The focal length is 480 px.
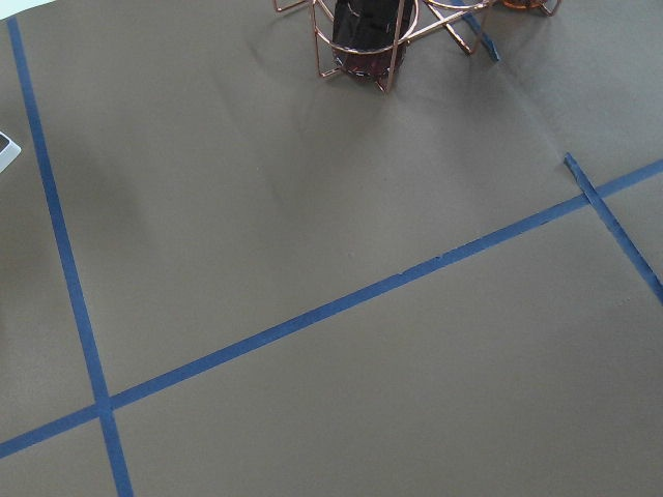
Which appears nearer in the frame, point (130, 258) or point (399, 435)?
point (399, 435)

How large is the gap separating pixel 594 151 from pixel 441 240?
151 mm

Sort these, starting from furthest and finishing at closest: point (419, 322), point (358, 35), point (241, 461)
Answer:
point (358, 35) > point (419, 322) > point (241, 461)

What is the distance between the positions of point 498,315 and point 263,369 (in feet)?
0.58

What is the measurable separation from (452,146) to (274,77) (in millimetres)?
170

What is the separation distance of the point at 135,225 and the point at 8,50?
0.780 feet

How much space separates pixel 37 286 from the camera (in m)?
0.38

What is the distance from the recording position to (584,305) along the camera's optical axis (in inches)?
13.86

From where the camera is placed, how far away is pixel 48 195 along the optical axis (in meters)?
0.40

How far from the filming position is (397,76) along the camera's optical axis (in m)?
0.43

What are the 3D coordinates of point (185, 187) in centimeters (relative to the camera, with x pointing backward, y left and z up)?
(-39.9, 12.1, 5.3)

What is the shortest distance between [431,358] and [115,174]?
0.975 feet

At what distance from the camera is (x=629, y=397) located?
33.0 cm

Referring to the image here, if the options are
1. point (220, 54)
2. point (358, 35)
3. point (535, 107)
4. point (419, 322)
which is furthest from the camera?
point (220, 54)

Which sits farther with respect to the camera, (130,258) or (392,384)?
(130,258)

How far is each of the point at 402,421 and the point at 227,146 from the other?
0.26 metres

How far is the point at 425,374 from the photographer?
341 mm

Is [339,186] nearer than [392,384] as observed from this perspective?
No

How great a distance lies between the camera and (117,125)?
42.3cm

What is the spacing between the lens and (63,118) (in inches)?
16.86

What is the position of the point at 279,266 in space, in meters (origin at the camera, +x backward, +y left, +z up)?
(-0.373, 0.041, -0.012)

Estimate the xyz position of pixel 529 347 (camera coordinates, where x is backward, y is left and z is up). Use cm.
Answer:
(-34.4, -14.1, -6.9)

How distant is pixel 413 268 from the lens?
1.207 feet
